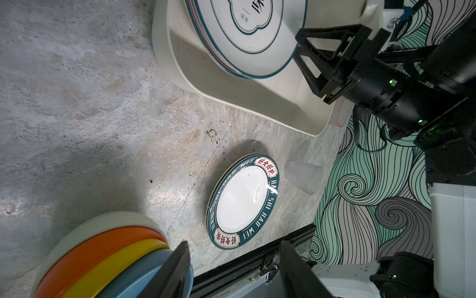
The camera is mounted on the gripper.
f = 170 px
Does the end effector need a leftward or rightward shift to align with the green-rimmed lettered plate at pixel column 245, row 204?
right
If we only count the gripper's forward direction, how far is the green-rimmed lettered plate at pixel column 245, row 204 from the fingertips (cm)?
23.4 centimeters
